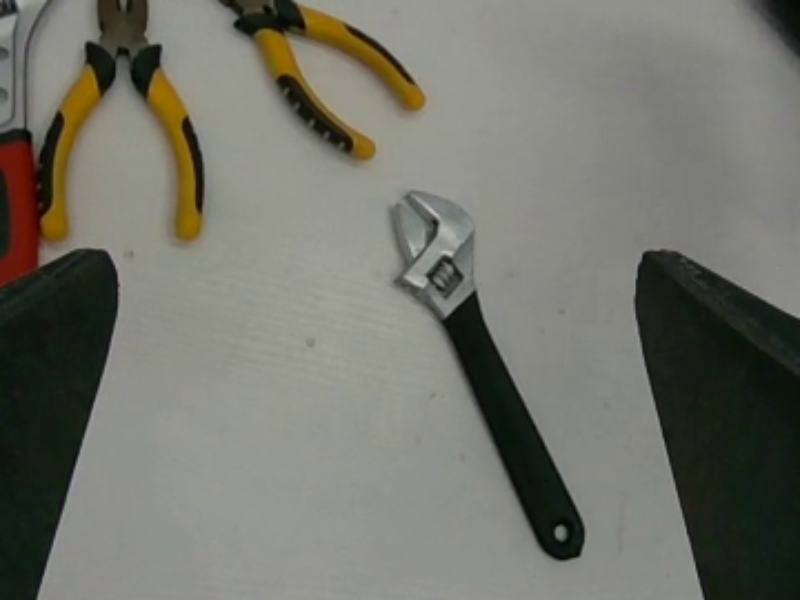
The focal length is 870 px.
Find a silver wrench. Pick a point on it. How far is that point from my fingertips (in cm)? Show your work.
Where the fingertips would meet: at (373, 269), depth ≈ 14.9 cm
Silver wrench: at (434, 230), depth ≈ 43.3 cm
Ahead = object depth - fingertip depth = 43.3 - 14.9 = 28.4 cm
Right of the fingertips ≈ 1.9 cm
Down from the fingertips ≈ 1.1 cm
Total distance = √(ahead² + right² + down²) = √(28.4² + 1.9² + 1.1²) = 28.5 cm
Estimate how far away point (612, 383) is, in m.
0.45
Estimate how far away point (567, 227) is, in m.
0.47
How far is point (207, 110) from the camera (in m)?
0.42
